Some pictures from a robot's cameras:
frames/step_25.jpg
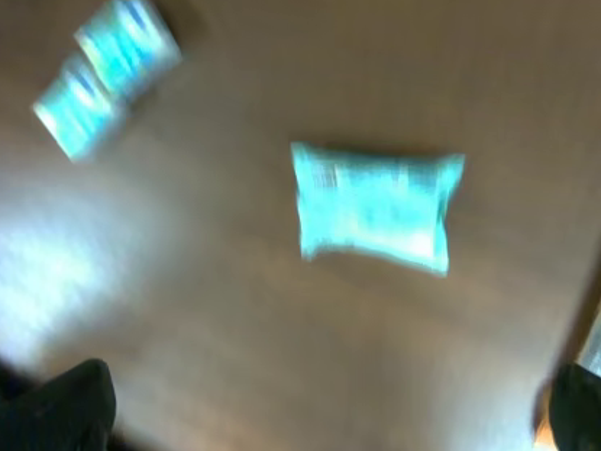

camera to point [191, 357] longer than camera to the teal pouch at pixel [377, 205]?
yes
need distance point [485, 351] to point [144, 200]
My estimate is 13.1 inches.
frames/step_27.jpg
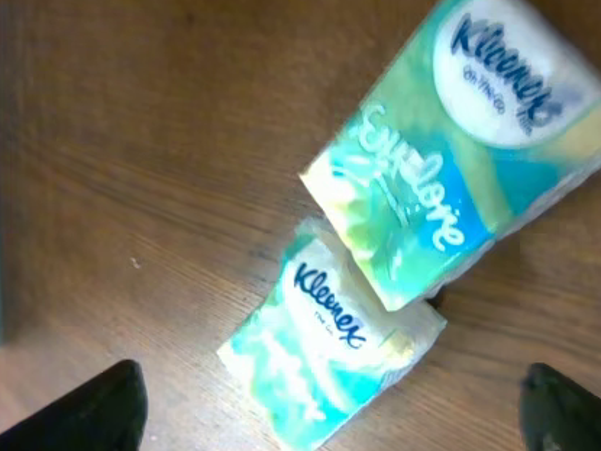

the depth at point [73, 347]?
Estimated at 12.8 inches.
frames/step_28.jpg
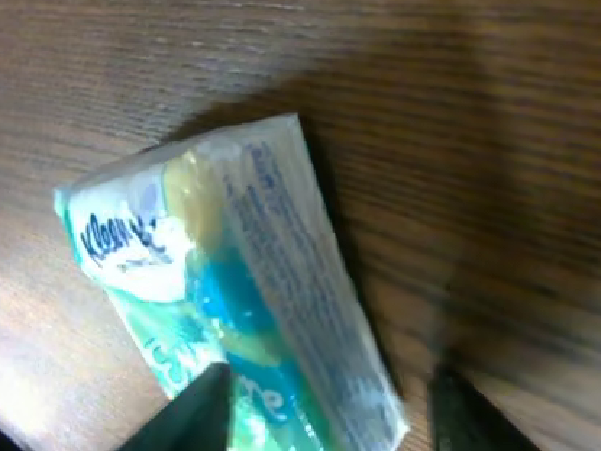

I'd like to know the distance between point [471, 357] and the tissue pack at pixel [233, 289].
The distance is about 1.9 inches.
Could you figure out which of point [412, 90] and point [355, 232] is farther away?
Point [355, 232] is farther.
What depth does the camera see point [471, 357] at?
Around 3.6 inches.
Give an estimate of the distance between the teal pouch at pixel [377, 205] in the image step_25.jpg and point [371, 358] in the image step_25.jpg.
Close to 5.3 inches.
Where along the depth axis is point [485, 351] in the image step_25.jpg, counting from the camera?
It's about 14.5 inches away.
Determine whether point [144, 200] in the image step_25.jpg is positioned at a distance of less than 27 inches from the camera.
yes
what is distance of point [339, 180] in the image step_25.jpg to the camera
That's 14.5 inches.
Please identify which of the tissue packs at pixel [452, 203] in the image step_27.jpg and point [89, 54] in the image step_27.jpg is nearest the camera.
That's the tissue packs at pixel [452, 203] in the image step_27.jpg.
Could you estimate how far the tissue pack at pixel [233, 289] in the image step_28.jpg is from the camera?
The depth is 2.9 inches.
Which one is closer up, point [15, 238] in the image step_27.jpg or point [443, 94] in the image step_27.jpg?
Point [443, 94] in the image step_27.jpg, by the look of it.
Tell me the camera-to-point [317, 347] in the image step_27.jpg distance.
That's 5.6 inches.
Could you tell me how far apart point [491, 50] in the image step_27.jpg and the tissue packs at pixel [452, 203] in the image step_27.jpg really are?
1.4 inches or so.
